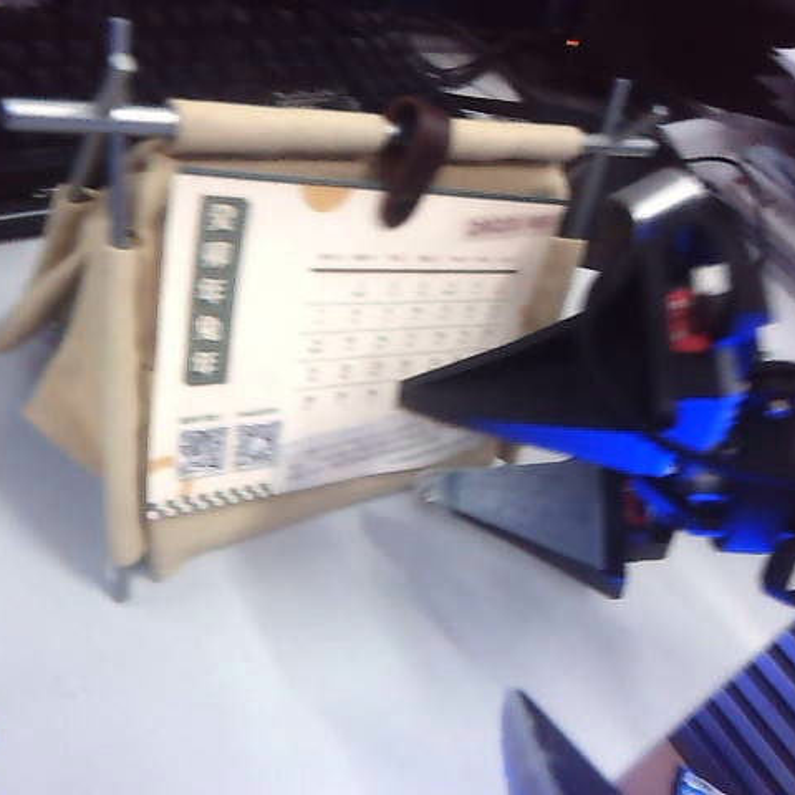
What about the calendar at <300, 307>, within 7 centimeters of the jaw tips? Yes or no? no
